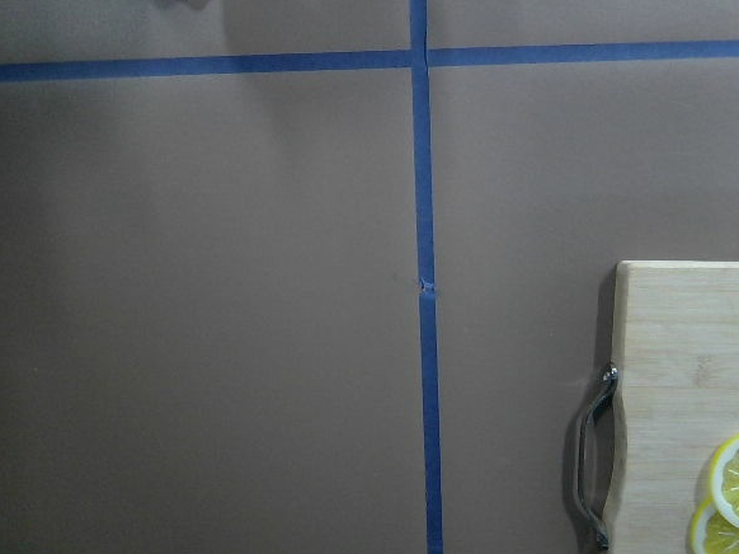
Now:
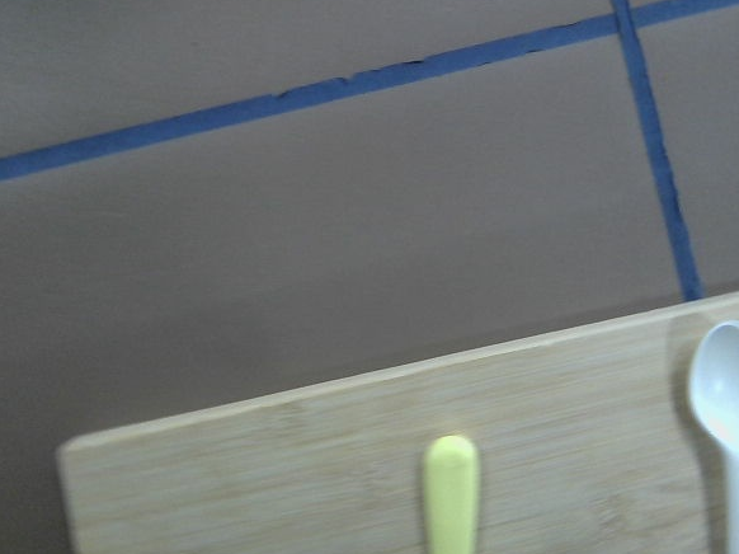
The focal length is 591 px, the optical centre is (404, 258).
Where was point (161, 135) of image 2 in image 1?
[731, 52]
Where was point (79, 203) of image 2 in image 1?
[661, 91]
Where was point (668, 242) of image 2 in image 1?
out of view
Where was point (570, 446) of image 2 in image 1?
out of view
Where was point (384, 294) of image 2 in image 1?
out of view
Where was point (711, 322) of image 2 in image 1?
out of view
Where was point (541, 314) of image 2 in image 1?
out of view
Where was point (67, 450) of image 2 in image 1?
[633, 266]
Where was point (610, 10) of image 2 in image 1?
out of view
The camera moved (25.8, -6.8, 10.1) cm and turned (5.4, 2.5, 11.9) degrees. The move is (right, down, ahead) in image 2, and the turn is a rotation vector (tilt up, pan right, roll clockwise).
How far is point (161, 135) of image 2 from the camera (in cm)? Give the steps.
In image 1: (731, 52)
Lens distortion: small
Corrected for the turn = (731, 52) rotated by (-5.4, -2.5, -11.9) degrees = (648, 59)
Shift in x = 648 - 161 = 487 px
Pixels from centre = 648 - 404 = 244 px
Depth = (focal length * move right - pixels from centre * move ahead) / shift = (591 * 25.8 - 244 * 10.1) / 487 = (15247.8 - 2464.4) / 487 = 12783.4 / 487 = 26.2 cm
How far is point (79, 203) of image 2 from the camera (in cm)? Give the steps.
In image 1: (661, 91)
Lens distortion: small
Corrected for the turn = (661, 91) rotated by (-5.4, -2.5, -11.9) degrees = (593, 107)
Shift in x = 593 - 79 = 514 px
Pixels from centre = 593 - 404 = 189 px
Depth = (focal length * move right - pixels from centre * move ahead) / shift = (591 * 25.8 - 189 * 10.1) / 514 = (15247.8 - 1908.9) / 514 = 13338.9 / 514 = 26.0 cm
